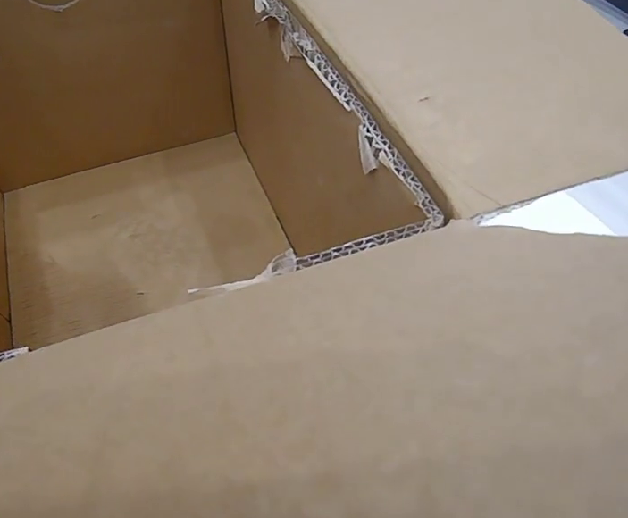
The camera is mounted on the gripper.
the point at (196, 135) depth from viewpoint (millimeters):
416
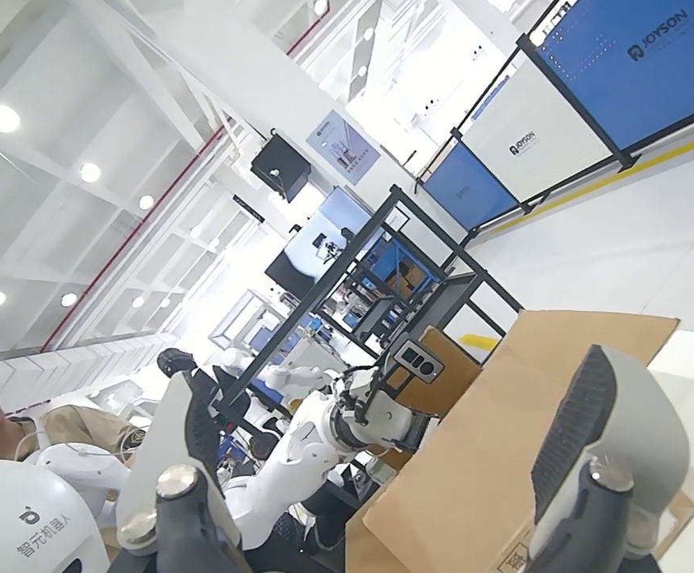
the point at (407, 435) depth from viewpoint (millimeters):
405
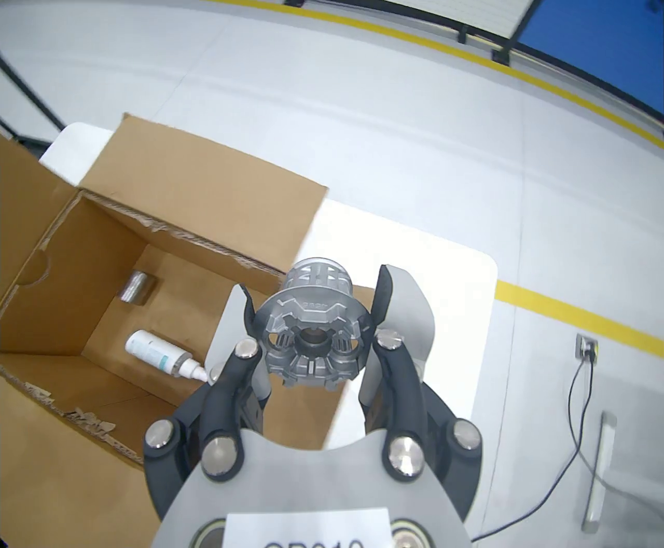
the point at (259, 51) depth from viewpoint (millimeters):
1500
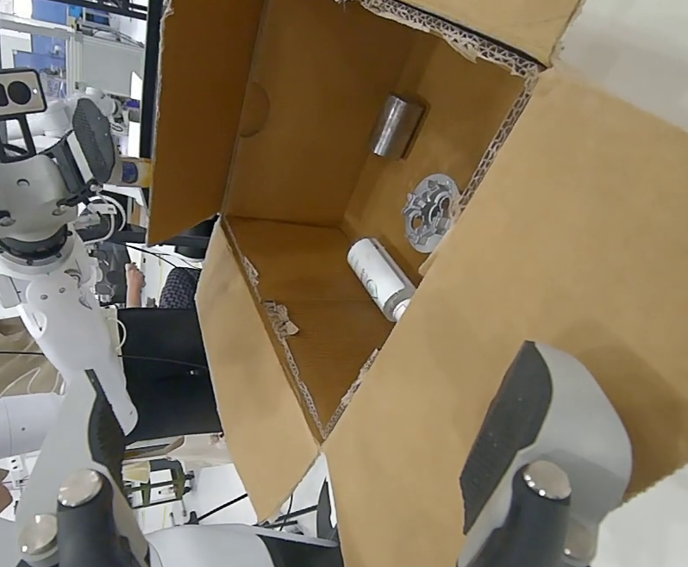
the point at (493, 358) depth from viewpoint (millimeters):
153
